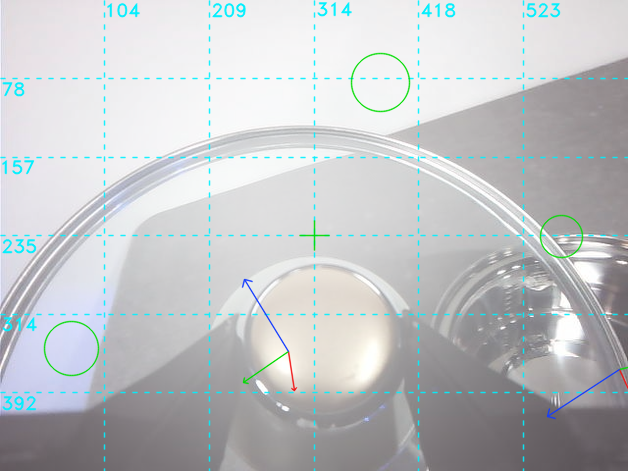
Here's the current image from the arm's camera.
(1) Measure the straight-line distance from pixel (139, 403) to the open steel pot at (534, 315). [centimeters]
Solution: 43.2cm
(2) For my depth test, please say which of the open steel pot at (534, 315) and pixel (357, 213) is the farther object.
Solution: Pixel (357, 213)
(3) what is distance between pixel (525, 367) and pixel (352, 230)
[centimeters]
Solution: 32.4cm
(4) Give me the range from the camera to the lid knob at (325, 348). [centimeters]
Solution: 10.4cm
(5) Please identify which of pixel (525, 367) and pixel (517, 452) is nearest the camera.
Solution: Pixel (517, 452)
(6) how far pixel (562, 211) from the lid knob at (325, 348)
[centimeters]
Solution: 60.4cm
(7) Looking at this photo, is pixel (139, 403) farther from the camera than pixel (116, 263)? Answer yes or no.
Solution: No
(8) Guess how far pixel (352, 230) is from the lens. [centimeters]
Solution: 69.7cm
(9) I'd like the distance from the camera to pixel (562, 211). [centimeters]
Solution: 60.9cm
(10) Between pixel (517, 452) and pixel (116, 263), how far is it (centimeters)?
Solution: 92.5cm
